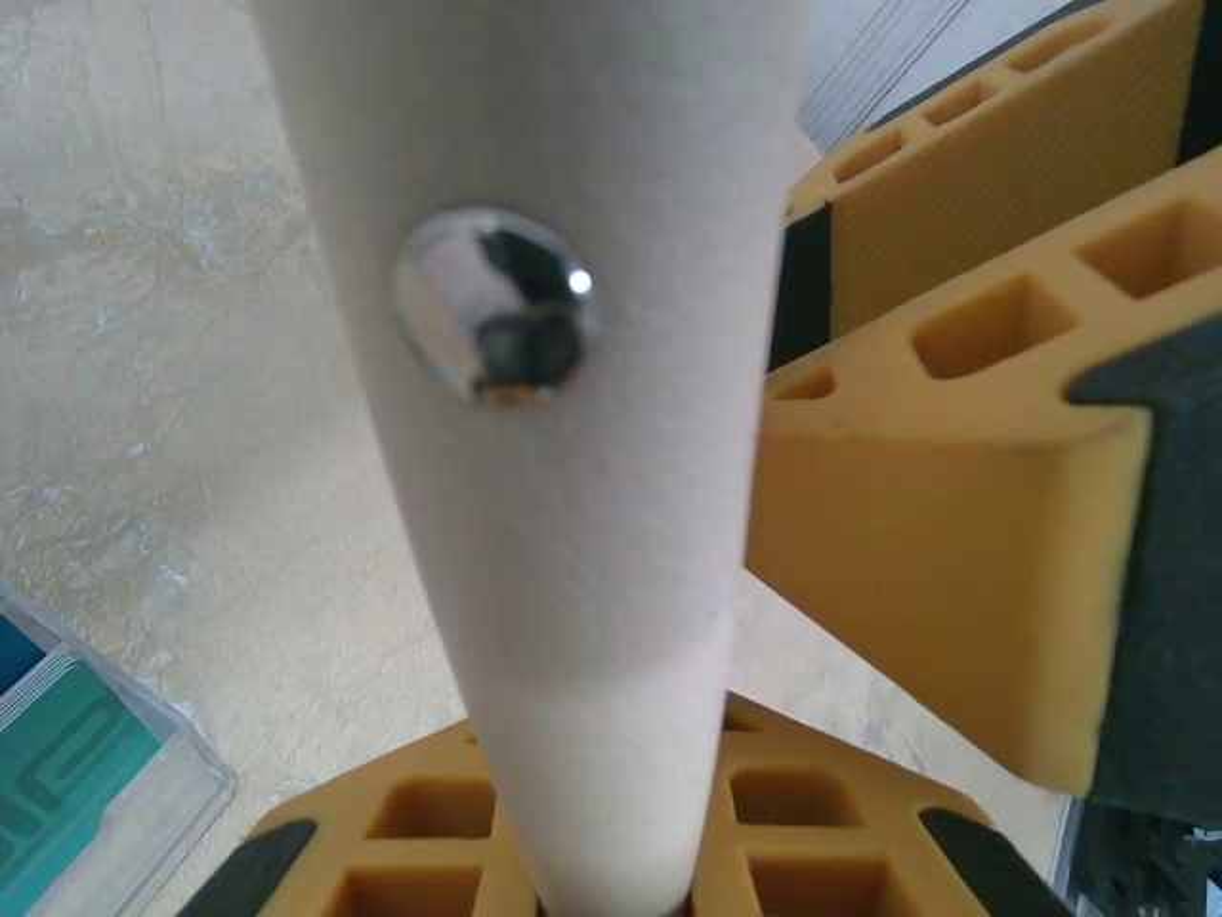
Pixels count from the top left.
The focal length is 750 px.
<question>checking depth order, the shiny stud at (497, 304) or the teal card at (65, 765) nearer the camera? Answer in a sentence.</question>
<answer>The closer one is the shiny stud.</answer>
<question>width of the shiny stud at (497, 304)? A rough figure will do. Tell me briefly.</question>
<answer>About 11mm across.</answer>
